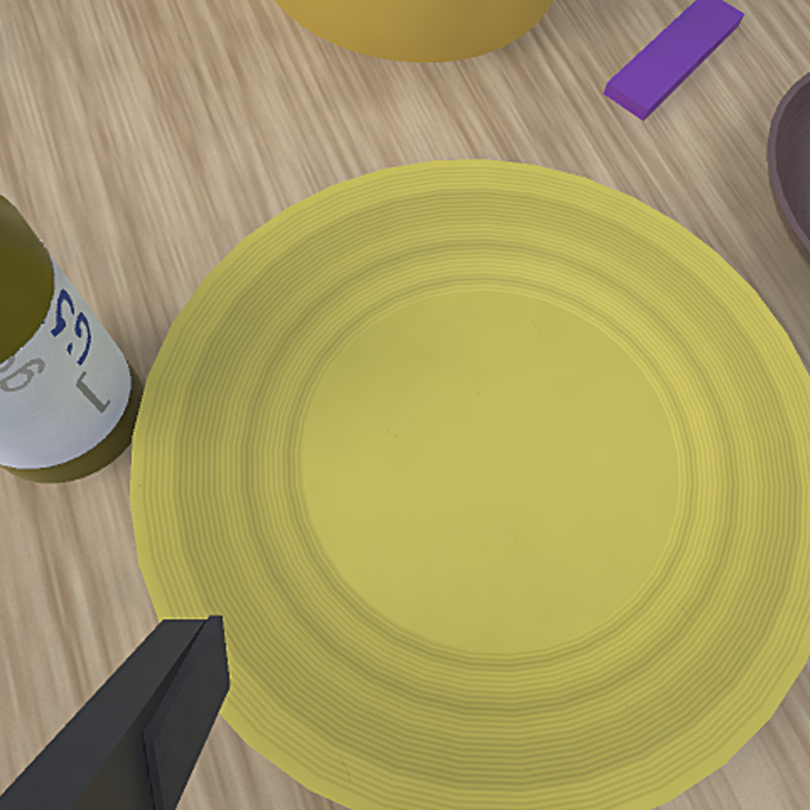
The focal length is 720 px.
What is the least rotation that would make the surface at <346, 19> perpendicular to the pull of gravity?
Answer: roughly 79°
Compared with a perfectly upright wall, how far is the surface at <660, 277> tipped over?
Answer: roughly 70°
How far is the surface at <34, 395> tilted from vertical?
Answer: roughly 0°
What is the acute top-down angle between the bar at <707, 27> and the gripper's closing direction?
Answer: roughly 51°
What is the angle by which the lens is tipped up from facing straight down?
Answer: roughly 23°
